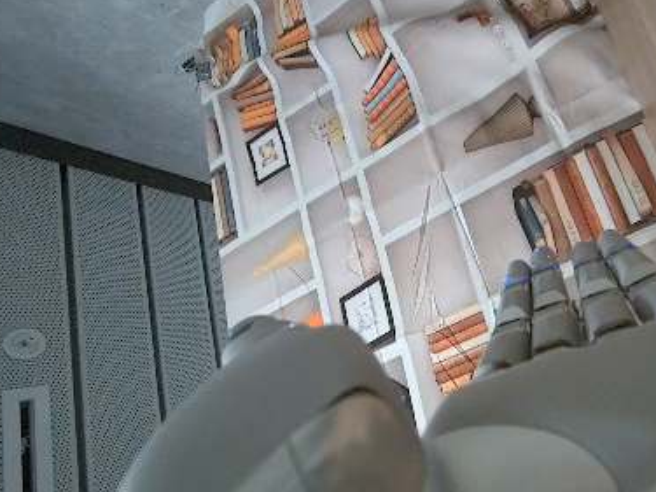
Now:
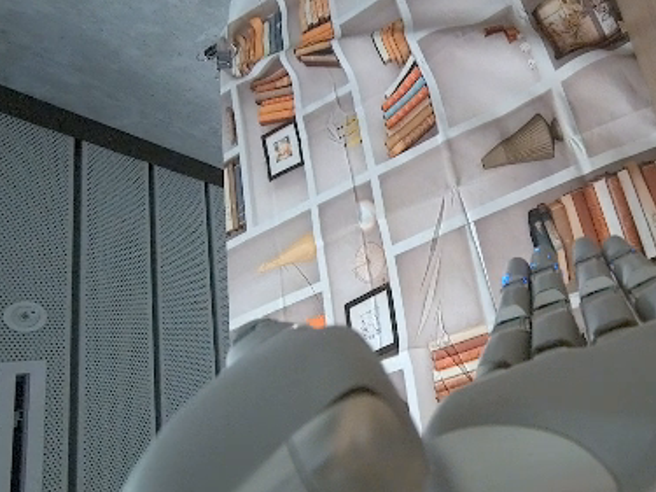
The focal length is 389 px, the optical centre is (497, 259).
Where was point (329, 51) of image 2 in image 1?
[306, 52]
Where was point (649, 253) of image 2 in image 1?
[633, 218]
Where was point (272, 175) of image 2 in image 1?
[259, 180]
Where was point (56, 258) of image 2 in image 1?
[51, 284]
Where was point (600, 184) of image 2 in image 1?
[581, 156]
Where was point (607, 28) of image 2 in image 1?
[577, 4]
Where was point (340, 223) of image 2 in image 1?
[329, 219]
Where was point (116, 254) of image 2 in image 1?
[110, 276]
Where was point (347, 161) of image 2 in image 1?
[332, 159]
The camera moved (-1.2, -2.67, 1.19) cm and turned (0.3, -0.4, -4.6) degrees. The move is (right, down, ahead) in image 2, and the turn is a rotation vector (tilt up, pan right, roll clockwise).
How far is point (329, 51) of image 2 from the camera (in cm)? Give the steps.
Same point in image 1: (306, 52)
Lens distortion: small, but non-square pixels can throw off triangulation
Depth by eye ≈ 81.1 cm
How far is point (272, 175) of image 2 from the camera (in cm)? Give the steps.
Same point in image 1: (259, 180)
Lens distortion: small, but non-square pixels can throw off triangulation
Depth by eye ≈ 80.7 cm
